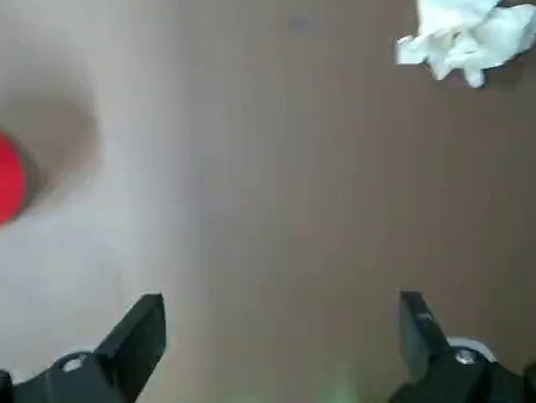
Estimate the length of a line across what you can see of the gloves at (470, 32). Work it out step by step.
True size ≈ 16.5 cm
Edge pixels: (417, 8), (518, 54)
Size in pixels = √((518 − 417)² + (54 − 8)²) = 111 px
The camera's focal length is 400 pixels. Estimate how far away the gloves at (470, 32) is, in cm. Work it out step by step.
Distance from the camera = focal length × true size ÷ size in pixels = 400 × 16.5 ÷ 111 = 59.5 cm
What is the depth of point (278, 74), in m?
0.604
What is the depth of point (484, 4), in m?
0.580
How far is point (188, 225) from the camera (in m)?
0.643
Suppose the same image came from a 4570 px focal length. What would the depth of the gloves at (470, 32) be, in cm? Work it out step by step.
Distance from the camera = focal length × true size ÷ size in pixels = 4570 × 16.5 ÷ 111 = 679.3 cm
